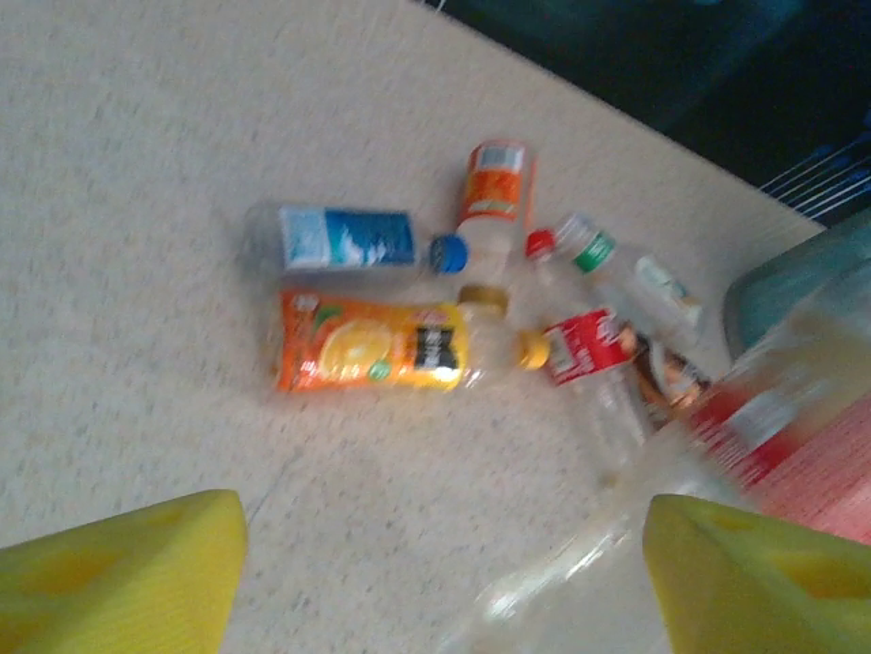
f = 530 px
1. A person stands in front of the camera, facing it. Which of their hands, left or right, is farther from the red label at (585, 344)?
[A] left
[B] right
[B]
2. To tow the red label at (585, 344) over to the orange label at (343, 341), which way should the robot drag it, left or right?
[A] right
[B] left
[B]
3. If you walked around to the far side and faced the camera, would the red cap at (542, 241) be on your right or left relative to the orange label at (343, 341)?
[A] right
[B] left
[B]
